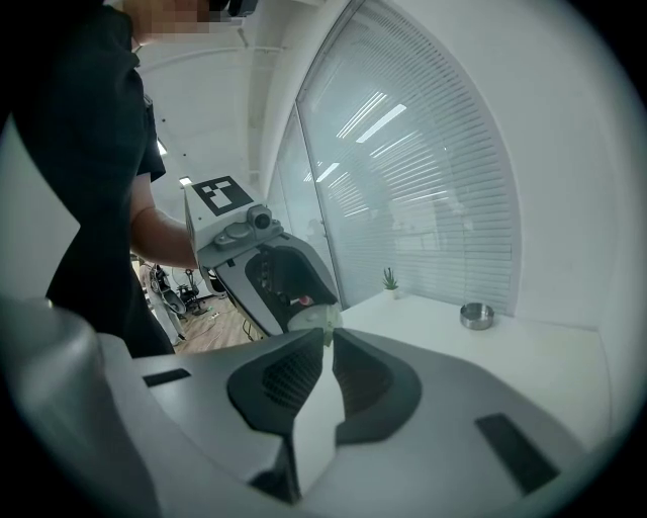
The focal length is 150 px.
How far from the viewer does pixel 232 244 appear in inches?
5.41

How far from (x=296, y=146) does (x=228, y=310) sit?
3.69 meters

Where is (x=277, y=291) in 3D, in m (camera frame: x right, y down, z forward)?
(-0.067, 0.047, 0.196)

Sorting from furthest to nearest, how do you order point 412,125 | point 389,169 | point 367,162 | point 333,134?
point 333,134 > point 367,162 > point 389,169 > point 412,125

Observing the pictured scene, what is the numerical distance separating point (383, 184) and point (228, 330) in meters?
3.00

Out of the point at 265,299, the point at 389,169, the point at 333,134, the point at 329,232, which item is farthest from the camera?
the point at 329,232

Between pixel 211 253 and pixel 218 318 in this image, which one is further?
pixel 218 318

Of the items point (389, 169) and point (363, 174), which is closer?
point (389, 169)

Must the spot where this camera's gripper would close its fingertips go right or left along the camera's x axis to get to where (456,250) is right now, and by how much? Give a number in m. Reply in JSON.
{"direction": "right", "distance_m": 0.442}

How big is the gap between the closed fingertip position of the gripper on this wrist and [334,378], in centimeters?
31.9

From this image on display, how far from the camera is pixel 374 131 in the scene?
0.56 m

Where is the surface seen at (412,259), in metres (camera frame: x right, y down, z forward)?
(0.358, 0.012, 0.594)

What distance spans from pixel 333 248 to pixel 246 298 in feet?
3.45

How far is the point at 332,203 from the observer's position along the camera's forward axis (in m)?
1.02

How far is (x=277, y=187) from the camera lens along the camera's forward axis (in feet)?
7.77

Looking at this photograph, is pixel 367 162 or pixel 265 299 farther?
pixel 367 162

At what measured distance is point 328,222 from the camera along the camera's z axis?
1.14 m

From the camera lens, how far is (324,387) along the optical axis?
0.950 ft

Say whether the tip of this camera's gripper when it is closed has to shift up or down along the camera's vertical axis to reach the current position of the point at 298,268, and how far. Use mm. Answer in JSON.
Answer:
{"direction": "up", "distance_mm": 39}

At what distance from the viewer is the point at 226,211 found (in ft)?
0.43

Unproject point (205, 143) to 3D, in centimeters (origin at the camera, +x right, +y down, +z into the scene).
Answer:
(-257.2, -239.8, 226.6)

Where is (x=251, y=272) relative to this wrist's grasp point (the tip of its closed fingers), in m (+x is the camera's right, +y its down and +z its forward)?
(-0.067, -0.038, 0.032)

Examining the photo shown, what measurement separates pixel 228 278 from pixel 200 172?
490.8 centimetres

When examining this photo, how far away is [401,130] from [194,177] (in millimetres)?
4991

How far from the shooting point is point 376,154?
23.67 inches

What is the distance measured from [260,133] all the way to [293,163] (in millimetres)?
2349

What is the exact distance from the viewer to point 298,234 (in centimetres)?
182.3
